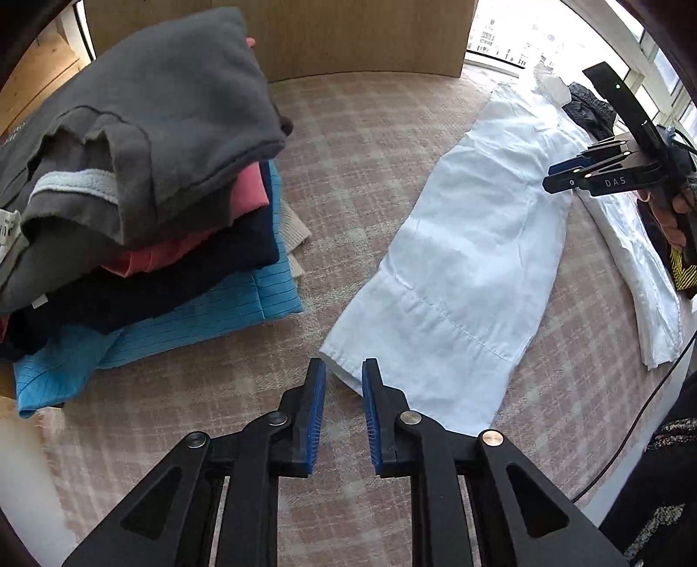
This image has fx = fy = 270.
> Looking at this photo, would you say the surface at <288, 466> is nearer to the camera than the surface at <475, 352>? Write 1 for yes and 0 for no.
1
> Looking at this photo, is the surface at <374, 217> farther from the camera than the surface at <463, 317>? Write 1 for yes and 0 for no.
1
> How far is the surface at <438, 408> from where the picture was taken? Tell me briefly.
0.151 m, roughly.
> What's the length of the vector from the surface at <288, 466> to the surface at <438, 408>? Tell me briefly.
Estimated: 0.118 m.
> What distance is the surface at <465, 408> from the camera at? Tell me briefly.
Somewhere near 0.151 m.
